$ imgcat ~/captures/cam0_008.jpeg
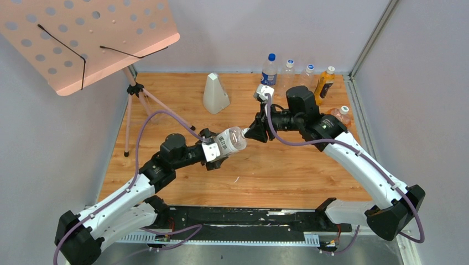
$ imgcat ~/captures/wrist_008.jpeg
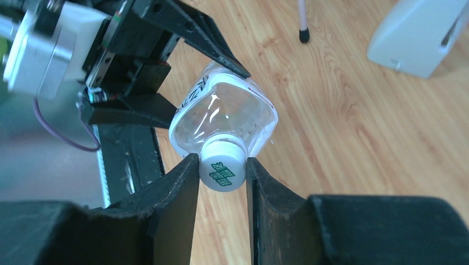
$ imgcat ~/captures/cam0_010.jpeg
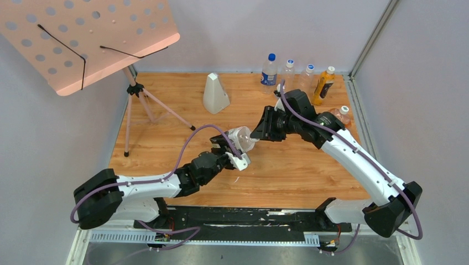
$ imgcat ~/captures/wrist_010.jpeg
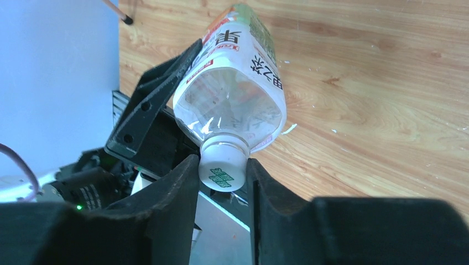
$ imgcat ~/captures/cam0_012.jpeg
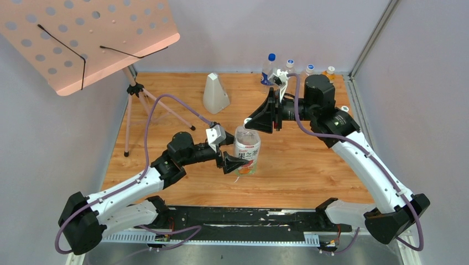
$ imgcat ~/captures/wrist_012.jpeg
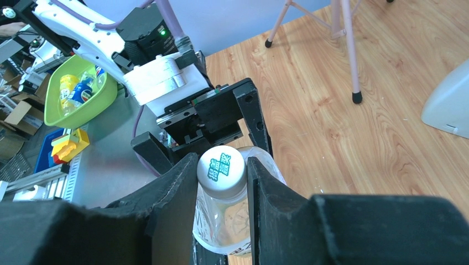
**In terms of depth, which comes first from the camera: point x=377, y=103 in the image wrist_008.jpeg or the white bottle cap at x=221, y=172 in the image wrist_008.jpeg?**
The white bottle cap at x=221, y=172 in the image wrist_008.jpeg

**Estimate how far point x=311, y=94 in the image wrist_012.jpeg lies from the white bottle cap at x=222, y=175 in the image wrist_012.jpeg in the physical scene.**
~19.5 inches

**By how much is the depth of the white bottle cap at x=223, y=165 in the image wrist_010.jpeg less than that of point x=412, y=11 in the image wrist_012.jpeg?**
17.2 inches

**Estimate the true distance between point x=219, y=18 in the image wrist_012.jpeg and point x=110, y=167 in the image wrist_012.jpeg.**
~21.8 inches

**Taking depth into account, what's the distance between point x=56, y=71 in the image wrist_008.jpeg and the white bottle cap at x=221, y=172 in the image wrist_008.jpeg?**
~4.6 inches

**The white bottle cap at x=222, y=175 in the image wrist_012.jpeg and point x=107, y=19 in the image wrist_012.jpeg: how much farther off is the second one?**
~9.0 inches

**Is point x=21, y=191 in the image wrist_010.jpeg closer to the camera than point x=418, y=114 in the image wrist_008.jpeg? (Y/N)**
Y

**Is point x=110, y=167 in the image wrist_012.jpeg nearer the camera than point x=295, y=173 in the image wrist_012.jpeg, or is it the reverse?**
Point x=295, y=173 in the image wrist_012.jpeg

